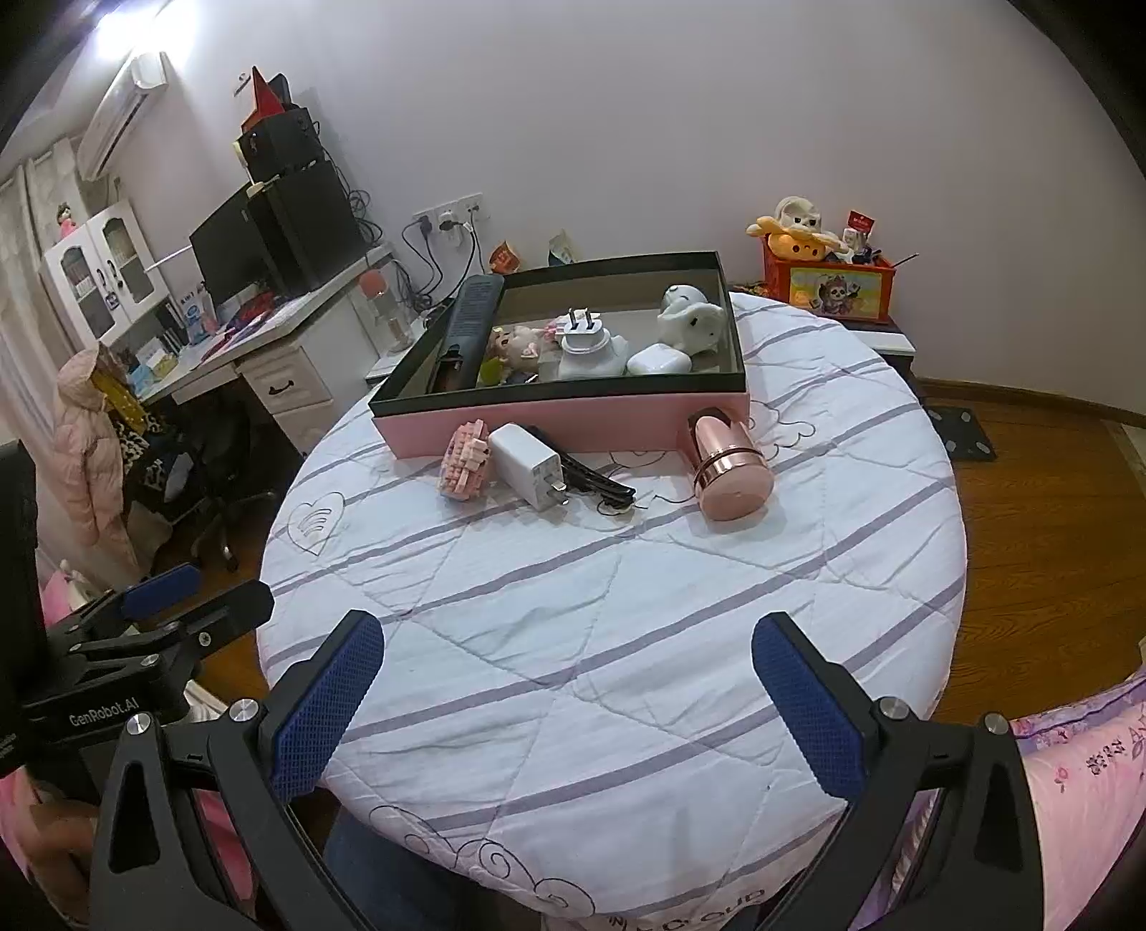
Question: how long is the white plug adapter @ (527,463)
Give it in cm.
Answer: It's 6.6 cm long.

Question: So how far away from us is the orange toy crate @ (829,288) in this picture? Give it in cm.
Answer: It's 83.9 cm away.

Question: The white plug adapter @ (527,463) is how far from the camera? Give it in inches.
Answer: I'd estimate 10.3 in.

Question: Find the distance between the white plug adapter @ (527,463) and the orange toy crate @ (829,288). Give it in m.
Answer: My estimate is 0.991 m.

